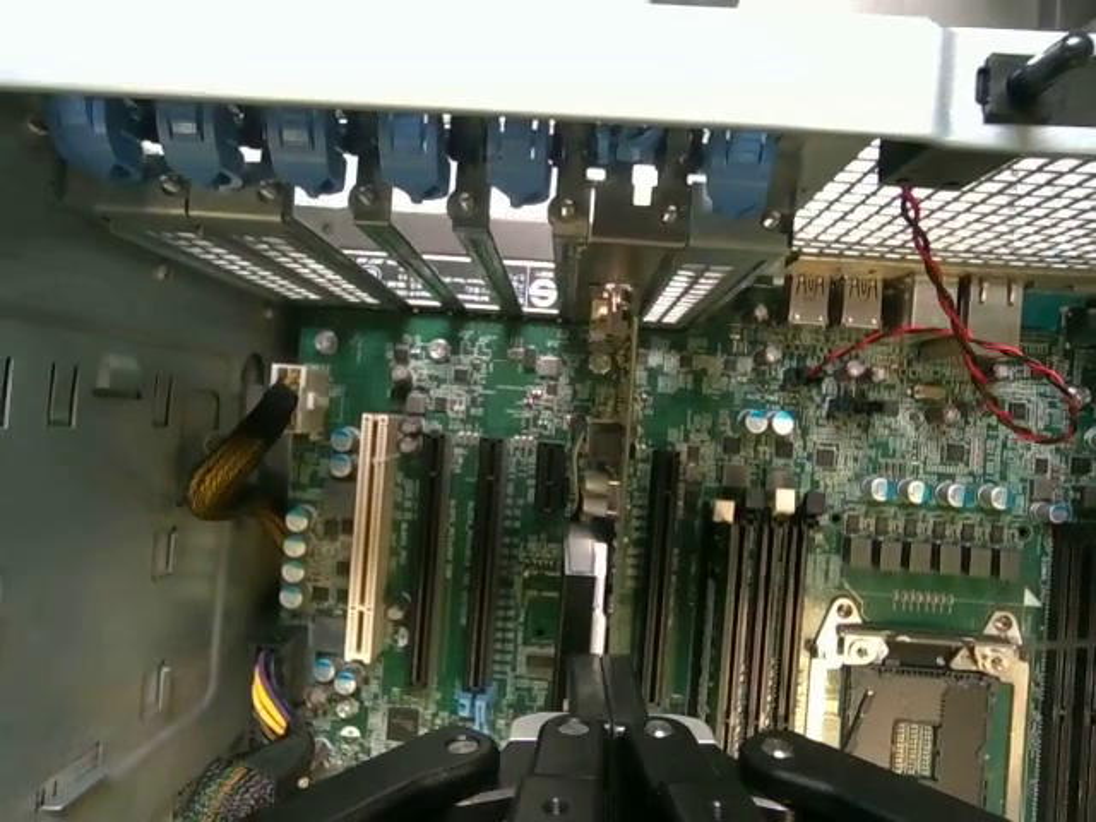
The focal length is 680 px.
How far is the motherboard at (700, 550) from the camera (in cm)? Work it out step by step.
Real size ≈ 27.9 cm
Opposite edges: (286, 522), (1075, 577)
Size in the image = √((1075 - 286)² + (577 - 522)²) = 791 px
Distance from the camera = focal length × real size / size in the image = 680 × 27.9 / 791 = 24.0 cm
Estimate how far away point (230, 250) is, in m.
0.168
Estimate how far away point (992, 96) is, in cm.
9.2
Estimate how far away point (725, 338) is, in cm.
24.3
